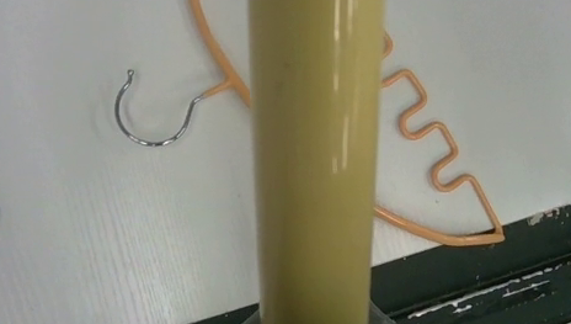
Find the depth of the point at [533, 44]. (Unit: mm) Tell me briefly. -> The depth is 420 millimetres.
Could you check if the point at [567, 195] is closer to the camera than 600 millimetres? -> Yep.
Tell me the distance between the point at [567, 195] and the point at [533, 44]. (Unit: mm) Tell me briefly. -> The distance is about 125 millimetres.
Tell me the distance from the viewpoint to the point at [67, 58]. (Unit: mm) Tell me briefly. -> Maybe 376 millimetres.
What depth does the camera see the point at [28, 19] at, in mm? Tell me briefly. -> About 376 millimetres.
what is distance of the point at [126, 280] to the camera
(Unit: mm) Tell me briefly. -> Roughly 368 millimetres.
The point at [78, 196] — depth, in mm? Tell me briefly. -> About 369 millimetres.
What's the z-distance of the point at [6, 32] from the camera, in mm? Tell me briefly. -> The depth is 373 millimetres.
